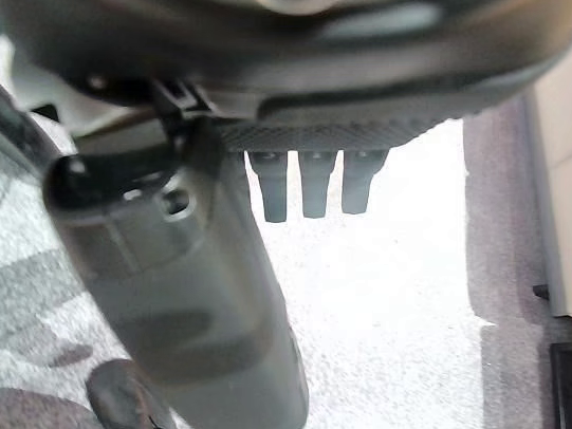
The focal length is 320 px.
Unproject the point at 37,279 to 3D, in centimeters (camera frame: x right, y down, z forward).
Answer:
(-33.3, 8.7, 42.5)

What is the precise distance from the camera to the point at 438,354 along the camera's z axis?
1.626ft

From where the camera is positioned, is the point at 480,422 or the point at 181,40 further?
the point at 480,422

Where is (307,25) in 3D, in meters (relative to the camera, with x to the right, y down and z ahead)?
(0.003, -0.025, 0.045)

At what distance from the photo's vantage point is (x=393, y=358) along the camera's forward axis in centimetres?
47.8

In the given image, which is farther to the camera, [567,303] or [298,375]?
[567,303]

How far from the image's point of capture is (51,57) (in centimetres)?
5.1

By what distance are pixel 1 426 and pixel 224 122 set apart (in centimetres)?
50.8

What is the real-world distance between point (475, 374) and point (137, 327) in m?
0.595

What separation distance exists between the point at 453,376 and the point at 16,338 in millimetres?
618

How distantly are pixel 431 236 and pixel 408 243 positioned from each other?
0.053 m

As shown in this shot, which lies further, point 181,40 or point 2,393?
point 2,393

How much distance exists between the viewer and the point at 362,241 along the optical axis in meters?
0.545

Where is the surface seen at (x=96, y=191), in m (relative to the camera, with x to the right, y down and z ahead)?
(-0.032, -0.004, 0.054)

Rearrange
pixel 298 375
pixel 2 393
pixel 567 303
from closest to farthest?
1. pixel 298 375
2. pixel 2 393
3. pixel 567 303

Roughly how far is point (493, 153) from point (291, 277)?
0.542 metres

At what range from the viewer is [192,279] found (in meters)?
0.061

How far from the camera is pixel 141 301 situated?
0.061m

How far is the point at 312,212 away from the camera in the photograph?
137mm

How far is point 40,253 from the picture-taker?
17.24 inches

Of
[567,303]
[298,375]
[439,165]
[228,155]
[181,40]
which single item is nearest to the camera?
[181,40]

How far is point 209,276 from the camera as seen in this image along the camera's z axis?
0.202ft

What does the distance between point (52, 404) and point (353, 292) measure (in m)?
0.430
